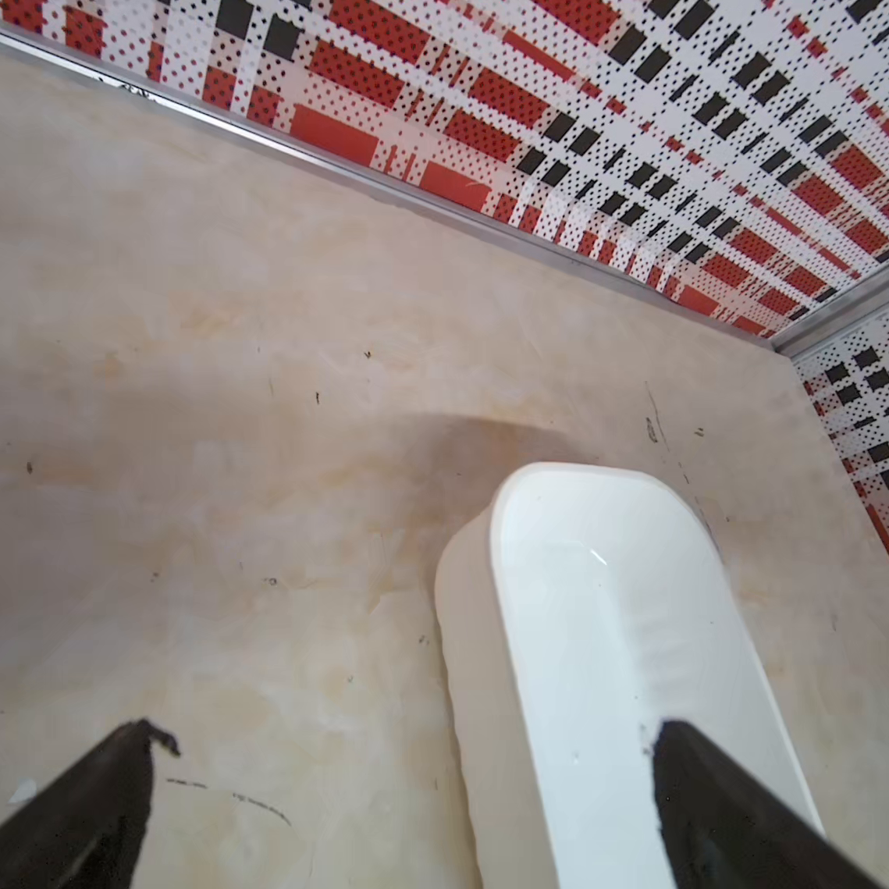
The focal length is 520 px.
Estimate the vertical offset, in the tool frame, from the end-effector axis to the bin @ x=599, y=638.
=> 13.8cm down.
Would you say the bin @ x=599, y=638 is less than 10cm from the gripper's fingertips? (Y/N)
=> N.
